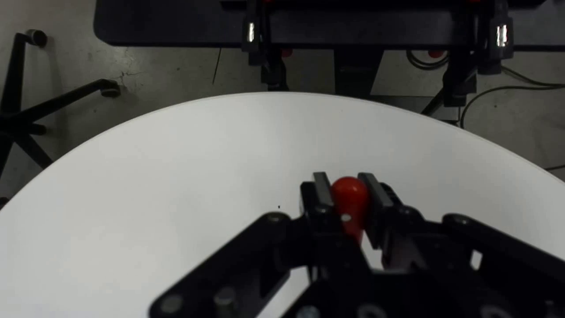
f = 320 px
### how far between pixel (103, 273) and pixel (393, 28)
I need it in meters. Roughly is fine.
roughly 0.41 meters

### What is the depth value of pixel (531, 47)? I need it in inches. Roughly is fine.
roughly 12 inches

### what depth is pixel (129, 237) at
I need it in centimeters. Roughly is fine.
roughly 35 centimeters

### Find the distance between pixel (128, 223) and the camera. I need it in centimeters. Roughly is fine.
roughly 36 centimeters

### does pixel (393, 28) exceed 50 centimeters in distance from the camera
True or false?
false

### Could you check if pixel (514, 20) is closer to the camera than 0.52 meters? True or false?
true

